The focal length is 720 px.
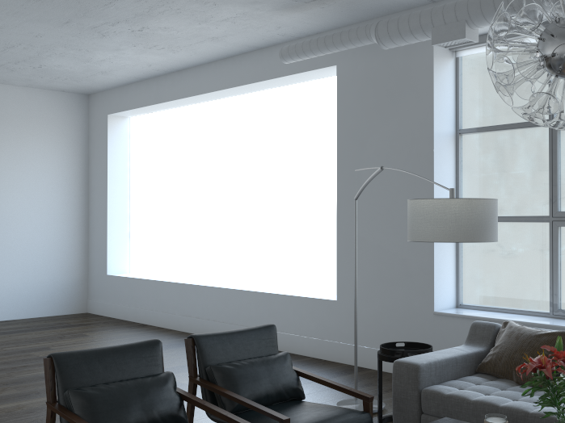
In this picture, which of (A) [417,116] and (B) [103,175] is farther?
(B) [103,175]

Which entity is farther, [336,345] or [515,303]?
[515,303]

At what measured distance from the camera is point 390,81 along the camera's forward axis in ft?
21.0

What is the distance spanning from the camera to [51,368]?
368cm

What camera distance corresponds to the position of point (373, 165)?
655 centimetres

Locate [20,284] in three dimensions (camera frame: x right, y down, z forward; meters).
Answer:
(-3.61, 1.01, 10.14)

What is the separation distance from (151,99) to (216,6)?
3.42 metres

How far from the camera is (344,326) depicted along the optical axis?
6812mm

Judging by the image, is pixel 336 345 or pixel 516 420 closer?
pixel 516 420

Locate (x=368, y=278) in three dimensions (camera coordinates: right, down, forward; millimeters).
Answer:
(800, 616, 6583)

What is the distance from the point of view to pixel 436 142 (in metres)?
6.06

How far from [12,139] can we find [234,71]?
148 inches

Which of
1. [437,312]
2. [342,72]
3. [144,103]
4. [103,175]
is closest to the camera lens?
[437,312]

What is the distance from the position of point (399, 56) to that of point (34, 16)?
3.34 m

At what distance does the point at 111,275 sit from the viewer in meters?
10.3

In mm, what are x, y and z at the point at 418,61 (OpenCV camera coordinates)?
(1181, -1303, 6168)

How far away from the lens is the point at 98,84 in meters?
9.96

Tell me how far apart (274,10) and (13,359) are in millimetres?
4212

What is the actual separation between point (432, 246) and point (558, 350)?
3621 mm

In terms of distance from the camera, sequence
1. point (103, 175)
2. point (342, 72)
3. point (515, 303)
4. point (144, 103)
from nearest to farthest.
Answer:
point (342, 72)
point (144, 103)
point (103, 175)
point (515, 303)

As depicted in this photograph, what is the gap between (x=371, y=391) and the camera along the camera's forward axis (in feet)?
18.6

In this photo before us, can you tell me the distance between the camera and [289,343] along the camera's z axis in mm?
7380

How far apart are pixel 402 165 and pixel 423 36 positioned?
4.34 feet
